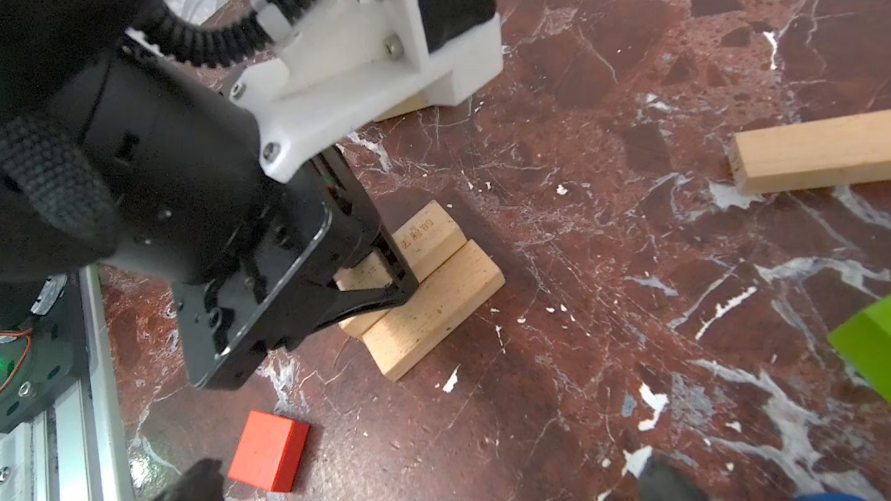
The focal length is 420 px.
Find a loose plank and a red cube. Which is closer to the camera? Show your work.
Loose plank: pixel (852, 146), depth ≈ 17.8 cm
Red cube: pixel (268, 450), depth ≈ 20.6 cm
Compare the depths: 17.8 < 20.6
Closer to the camera: loose plank
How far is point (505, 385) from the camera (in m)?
0.196
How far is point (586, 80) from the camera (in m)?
0.262
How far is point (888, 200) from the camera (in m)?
0.178
